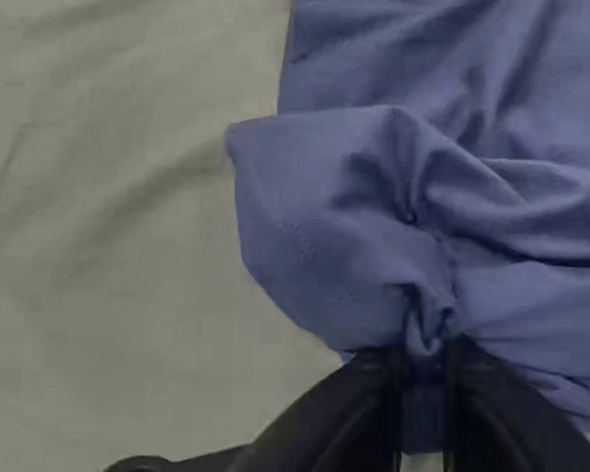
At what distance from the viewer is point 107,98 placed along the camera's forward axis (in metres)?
0.188

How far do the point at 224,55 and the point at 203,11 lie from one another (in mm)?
44

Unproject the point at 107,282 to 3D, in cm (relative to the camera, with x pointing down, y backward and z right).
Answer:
(2.3, -16.3, -8.7)

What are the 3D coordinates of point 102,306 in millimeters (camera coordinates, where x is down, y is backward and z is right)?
(33, -160, -88)

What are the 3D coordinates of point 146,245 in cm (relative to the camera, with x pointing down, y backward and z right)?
(0.6, -16.4, -6.7)

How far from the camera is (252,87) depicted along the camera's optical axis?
0.173 meters

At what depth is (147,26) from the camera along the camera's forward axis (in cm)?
20.1

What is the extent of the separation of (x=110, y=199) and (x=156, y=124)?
0.042 metres

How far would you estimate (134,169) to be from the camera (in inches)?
6.70

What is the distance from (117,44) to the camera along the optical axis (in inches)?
7.97

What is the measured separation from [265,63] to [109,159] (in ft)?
0.299

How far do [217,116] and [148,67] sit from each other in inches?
2.33

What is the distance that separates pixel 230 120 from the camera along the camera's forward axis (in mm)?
171

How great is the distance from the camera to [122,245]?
0.167m

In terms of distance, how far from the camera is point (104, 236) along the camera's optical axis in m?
0.166

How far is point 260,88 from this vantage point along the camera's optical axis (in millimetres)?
173

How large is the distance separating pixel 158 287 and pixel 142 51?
13.1cm
